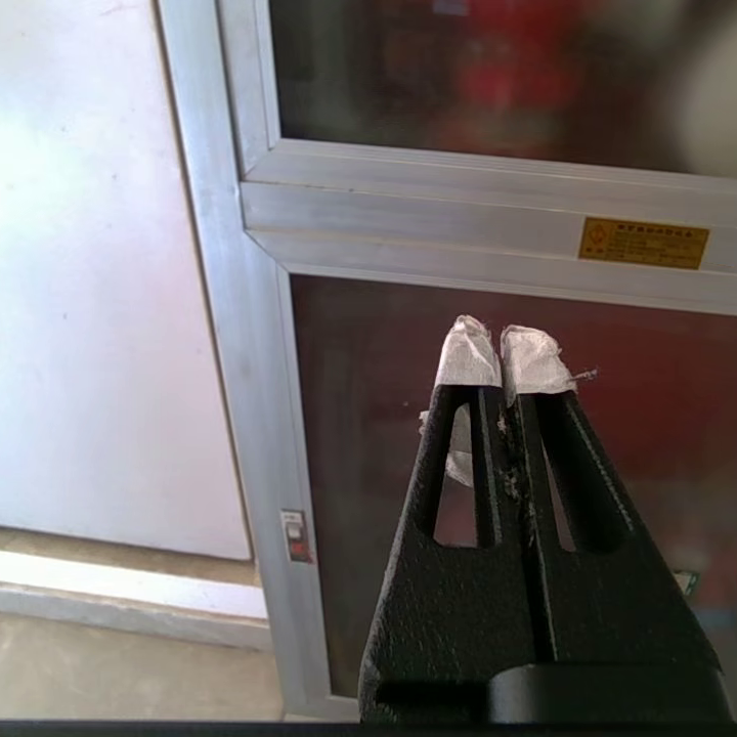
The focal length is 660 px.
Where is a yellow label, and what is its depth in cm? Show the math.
Location: (659, 244)
Endpoints: (582, 237), (704, 248)
Span in pixels = sqrt((704 - 582)^2 + (248 - 237)^2) = 122 px
Physical span: about 9.4 cm
Distance from the camera = focal length * physical span / span in pixels = 660 * 9.4 / 122 = 50.9 cm
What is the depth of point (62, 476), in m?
1.09
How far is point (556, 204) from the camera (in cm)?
50.0
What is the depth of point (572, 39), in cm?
44.5
